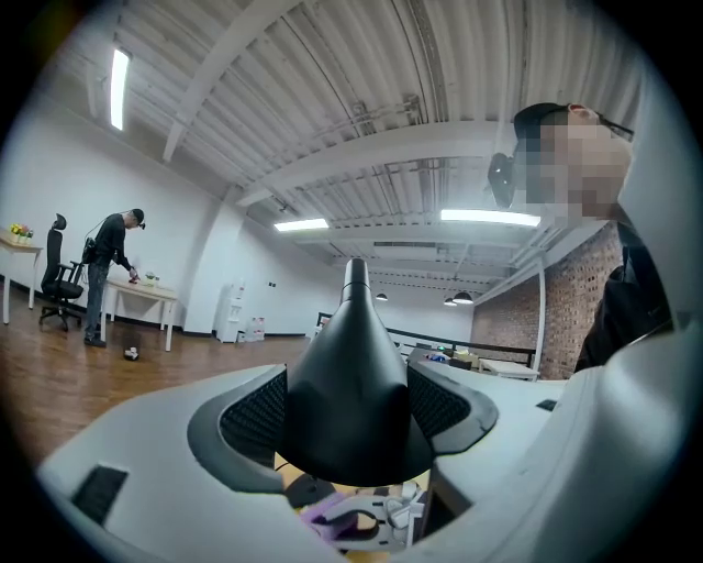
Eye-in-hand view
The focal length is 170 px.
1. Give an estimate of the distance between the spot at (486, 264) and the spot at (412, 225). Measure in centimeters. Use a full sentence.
The direct distance between the spot at (486, 264) and the spot at (412, 225) works out to 230.9 centimeters.
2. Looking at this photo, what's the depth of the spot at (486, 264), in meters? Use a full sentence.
The spot at (486, 264) has a depth from the camera of 3.407 meters.
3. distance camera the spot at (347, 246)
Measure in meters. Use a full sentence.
Seen from the camera, the spot at (347, 246) lies at a depth of 4.528 meters.
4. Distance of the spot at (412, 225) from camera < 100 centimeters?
Nope
